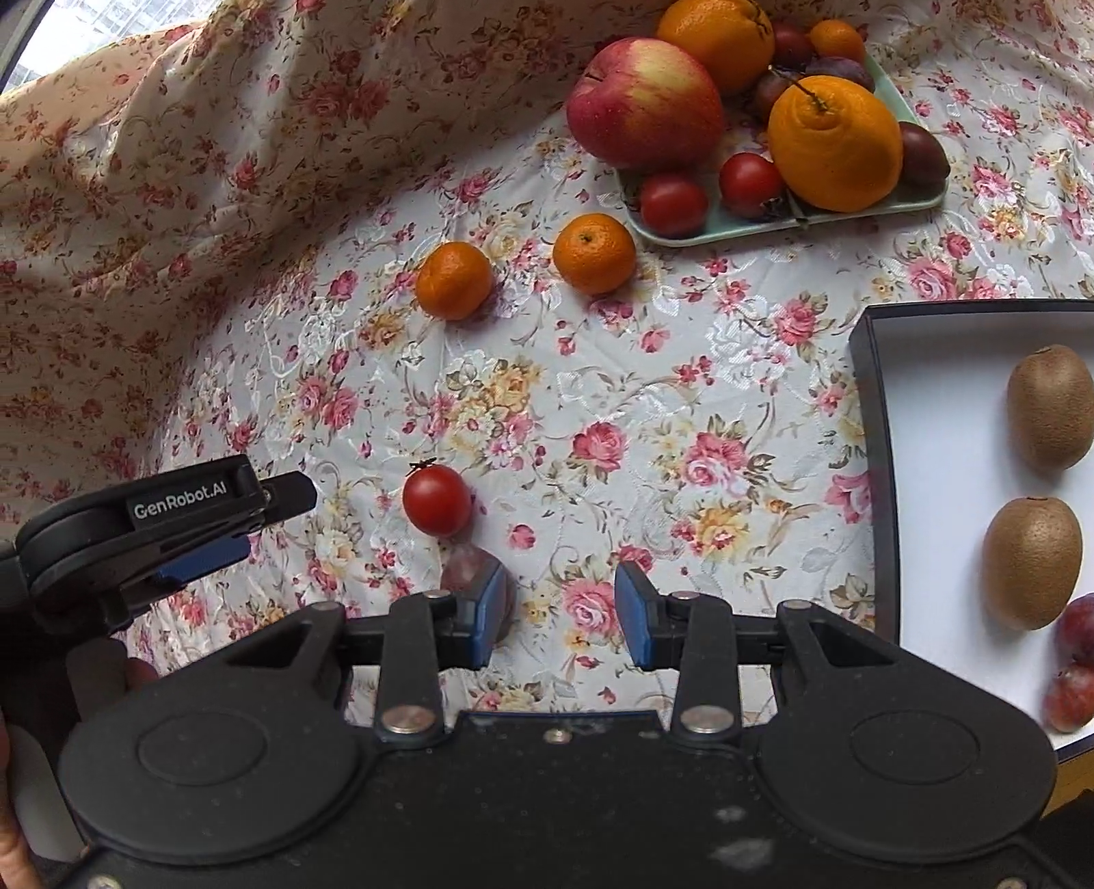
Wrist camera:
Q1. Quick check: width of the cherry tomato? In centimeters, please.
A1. 3.6 cm.

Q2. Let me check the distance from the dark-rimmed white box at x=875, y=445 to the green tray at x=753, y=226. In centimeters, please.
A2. 11.9 cm.

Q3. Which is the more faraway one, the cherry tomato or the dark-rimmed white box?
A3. The cherry tomato.

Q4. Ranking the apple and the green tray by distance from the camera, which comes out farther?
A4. The green tray.

